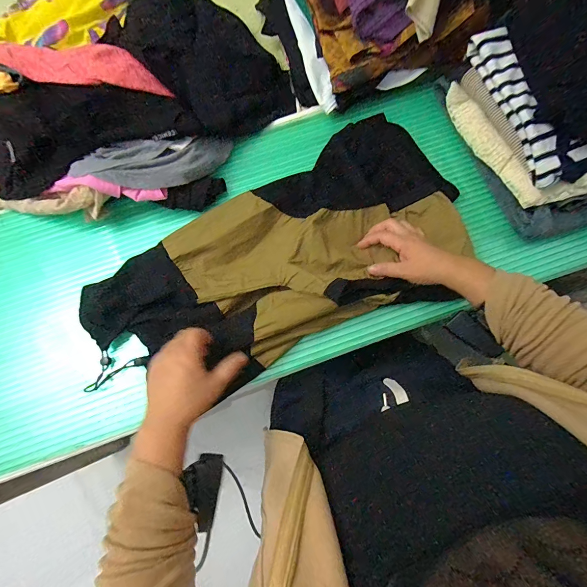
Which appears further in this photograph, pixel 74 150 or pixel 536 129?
pixel 74 150

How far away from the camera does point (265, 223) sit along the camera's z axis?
0.503 metres

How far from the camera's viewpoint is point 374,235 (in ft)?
1.610

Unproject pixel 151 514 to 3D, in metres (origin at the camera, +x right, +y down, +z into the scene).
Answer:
(-0.132, 0.205, 0.307)

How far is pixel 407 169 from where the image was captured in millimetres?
527

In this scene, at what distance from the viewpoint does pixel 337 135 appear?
1.797 ft

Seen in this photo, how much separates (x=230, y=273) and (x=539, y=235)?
468 millimetres

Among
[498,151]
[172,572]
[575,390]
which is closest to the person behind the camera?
[575,390]

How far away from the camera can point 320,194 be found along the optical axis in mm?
524

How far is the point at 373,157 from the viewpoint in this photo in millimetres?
529

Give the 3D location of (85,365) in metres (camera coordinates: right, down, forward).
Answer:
(-0.342, 0.118, 0.542)

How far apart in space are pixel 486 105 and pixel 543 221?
19.2 cm

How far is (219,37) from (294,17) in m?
0.140

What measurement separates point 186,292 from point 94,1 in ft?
1.980

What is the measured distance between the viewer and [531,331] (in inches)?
14.65

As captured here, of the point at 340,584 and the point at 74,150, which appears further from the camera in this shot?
the point at 74,150

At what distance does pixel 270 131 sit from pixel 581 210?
0.498m

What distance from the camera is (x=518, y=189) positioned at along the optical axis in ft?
1.588

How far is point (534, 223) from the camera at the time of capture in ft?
1.628

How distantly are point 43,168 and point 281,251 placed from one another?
0.398 m

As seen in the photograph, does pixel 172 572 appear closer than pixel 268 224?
Yes

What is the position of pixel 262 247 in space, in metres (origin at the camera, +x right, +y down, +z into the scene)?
(-0.047, -0.070, 0.498)

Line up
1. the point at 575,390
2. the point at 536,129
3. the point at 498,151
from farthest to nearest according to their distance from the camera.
the point at 498,151, the point at 536,129, the point at 575,390
